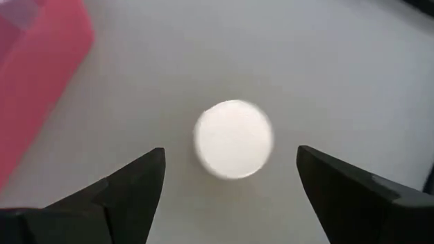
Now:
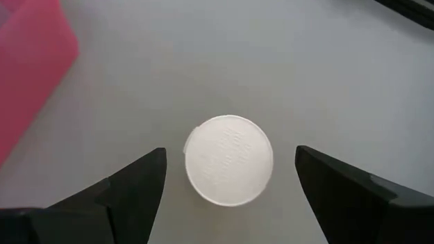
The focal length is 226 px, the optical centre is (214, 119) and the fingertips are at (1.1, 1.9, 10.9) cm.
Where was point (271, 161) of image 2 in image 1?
[271, 144]
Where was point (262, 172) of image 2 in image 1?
[264, 153]
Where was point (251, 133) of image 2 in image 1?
[256, 117]
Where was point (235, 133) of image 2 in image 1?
[242, 117]
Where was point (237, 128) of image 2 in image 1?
[244, 112]
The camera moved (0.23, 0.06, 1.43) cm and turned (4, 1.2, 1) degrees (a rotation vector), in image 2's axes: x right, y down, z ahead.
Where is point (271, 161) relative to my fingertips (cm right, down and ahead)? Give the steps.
In image 1: (271, 144)
Lens distortion: small
Corrected for the turn = (271, 144) rotated by (-4, -1.2, -1) degrees = (267, 159)
Shift in x = 267 − 271 = -4 px, too small to triangulate
Depth ≈ 12.0 cm
Right of the camera = (x − centre x) × depth ÷ focal length = (271 − 214) × 12.0 ÷ 226 = 3.0 cm
Down from the camera = (y − centre y) × depth ÷ focal length = (161 − 119) × 12.0 ÷ 226 = 2.2 cm
Offset = (right, down, depth) − fingertips = (3.0, 2.2, 12.0) − (1.1, 1.9, 10.9) = (1.9, 0.3, 1.1) cm
Would closing now pinch that exact spot? maybe
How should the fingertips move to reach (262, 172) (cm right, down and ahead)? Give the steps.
In image 1: (264, 153)
Lens distortion: small
Corrected for the turn = (264, 153) rotated by (-4, -1.2, -1) degrees = (260, 168)
Shift in y = 168 − 172 = -4 px, too small to triangulate
Depth ≈ 11.7 cm
Right of the camera = (x − centre x) × depth ÷ focal length = (262 − 214) × 11.7 ÷ 226 = 2.5 cm
Down from the camera = (y − centre y) × depth ÷ focal length = (172 − 119) × 11.7 ÷ 226 = 2.7 cm
Offset = (right, down, depth) − fingertips = (2.5, 2.7, 11.7) − (1.1, 1.9, 10.9) = (1.4, 0.8, 0.8) cm
Would closing now pinch that exact spot? maybe
